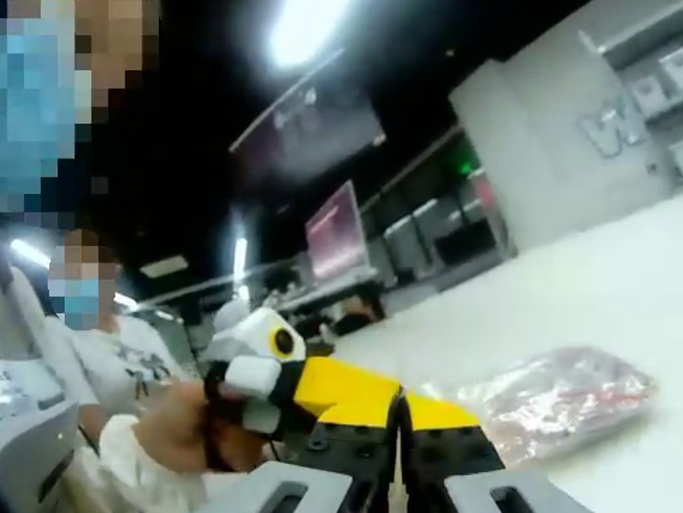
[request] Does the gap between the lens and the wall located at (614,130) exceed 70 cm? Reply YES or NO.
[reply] YES
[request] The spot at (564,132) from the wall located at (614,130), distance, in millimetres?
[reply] 545 mm
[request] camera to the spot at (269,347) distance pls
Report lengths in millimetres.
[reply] 211 mm
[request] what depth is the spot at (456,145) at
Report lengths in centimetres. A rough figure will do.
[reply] 348 cm
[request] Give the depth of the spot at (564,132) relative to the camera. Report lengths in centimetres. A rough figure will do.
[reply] 208 cm
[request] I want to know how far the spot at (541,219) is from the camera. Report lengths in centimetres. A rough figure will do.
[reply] 240 cm
